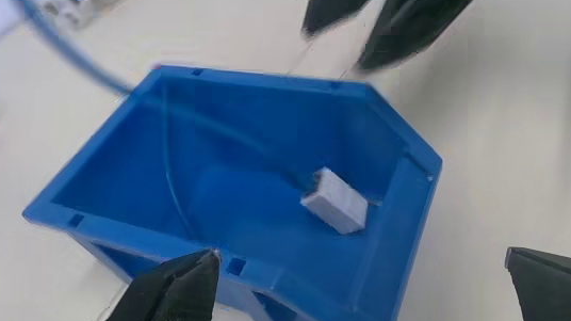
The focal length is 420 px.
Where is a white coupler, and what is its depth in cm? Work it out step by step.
Location: (335, 199)
Endpoints: (324, 221), (350, 187)
Apparent size = √((350 - 324)² + (221 - 187)²) = 43 px
Real size ≈ 2.5 cm
Distance = focal length × real size / apparent size = 420 × 2.5 / 43 = 24.4 cm
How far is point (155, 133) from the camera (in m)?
0.255
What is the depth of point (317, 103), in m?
0.227
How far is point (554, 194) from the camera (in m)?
0.255
